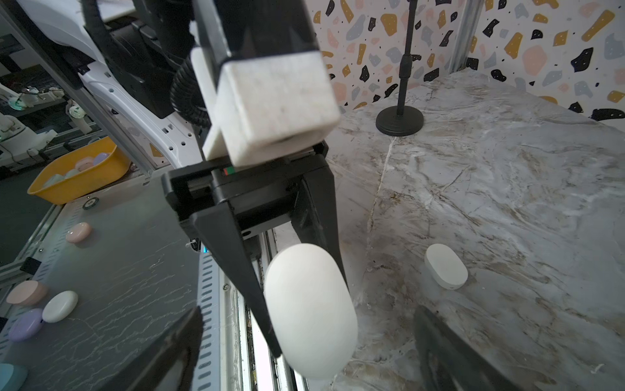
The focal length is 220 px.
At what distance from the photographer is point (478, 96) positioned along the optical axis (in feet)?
1.919

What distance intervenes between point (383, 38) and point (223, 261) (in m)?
0.733

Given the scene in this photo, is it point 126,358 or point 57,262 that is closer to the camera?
point 126,358

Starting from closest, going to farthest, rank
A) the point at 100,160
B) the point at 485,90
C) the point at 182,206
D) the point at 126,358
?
the point at 182,206 < the point at 126,358 < the point at 485,90 < the point at 100,160

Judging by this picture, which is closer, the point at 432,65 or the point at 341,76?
the point at 341,76

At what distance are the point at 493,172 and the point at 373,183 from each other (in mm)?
225

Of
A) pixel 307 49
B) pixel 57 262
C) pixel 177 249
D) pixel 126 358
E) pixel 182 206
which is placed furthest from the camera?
pixel 57 262

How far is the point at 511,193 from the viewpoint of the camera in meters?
0.387

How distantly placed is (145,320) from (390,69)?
2.756 feet

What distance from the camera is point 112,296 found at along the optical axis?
398 millimetres

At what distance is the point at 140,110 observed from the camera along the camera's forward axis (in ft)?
1.042

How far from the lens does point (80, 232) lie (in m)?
0.492

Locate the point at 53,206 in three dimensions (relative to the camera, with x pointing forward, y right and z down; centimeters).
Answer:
(61.4, -71.1, 3.5)

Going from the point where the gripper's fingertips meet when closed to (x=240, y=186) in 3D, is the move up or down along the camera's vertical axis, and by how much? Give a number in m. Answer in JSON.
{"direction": "up", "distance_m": 0.054}

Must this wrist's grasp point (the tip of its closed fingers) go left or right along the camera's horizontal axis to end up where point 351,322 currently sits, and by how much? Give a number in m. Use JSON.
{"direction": "right", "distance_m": 0.023}

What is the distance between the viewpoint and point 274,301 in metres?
0.106

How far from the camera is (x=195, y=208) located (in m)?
0.133

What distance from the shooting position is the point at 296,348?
100 mm

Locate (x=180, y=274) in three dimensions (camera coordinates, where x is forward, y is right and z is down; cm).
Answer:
(40.2, -23.1, 14.1)

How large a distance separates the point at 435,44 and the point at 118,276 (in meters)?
0.997

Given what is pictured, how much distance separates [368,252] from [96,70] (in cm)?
47.3

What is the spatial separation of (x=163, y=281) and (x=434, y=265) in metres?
0.457

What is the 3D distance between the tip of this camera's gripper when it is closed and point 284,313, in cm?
1.4

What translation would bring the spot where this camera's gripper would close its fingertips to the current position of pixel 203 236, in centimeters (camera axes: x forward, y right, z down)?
(1.4, -5.0, -3.0)

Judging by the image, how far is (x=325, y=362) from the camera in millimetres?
102

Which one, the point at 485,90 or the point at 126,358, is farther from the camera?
the point at 485,90

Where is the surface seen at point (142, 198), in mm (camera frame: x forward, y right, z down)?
(564, -424, 14)
